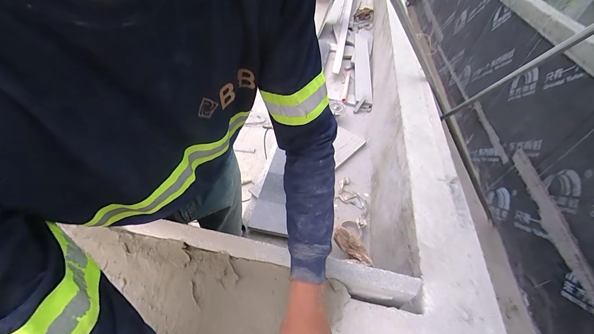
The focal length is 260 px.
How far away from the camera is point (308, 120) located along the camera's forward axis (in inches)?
13.81

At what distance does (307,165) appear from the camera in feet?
1.215

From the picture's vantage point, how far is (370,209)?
3.167 feet

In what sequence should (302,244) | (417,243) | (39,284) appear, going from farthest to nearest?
(417,243) > (302,244) > (39,284)

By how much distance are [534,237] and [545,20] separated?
1.508 m

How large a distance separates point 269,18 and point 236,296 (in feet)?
1.315

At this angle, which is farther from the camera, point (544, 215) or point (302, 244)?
point (544, 215)

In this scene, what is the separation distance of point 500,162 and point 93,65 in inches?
96.99

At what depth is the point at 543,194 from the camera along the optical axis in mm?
1590

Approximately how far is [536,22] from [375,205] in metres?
2.095

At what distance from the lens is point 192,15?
208 millimetres

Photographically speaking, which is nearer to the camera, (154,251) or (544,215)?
(154,251)

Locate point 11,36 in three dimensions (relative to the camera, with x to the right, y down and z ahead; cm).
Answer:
(-15.2, -7.0, 13.7)

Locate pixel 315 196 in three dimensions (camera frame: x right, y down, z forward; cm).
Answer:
(2.8, 4.3, 37.5)

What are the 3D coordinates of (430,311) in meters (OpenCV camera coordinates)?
(0.230, 0.248, 0.439)

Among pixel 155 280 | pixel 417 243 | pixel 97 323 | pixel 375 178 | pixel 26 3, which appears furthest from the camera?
pixel 375 178

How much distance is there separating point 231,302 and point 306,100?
33.5cm

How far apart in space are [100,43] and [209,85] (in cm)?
10.8

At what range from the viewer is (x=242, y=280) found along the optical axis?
43.5cm

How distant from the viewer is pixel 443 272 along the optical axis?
48.3 cm

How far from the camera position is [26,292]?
16.8 cm

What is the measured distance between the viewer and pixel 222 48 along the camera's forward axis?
0.250 metres

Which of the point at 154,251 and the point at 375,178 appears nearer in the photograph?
the point at 154,251
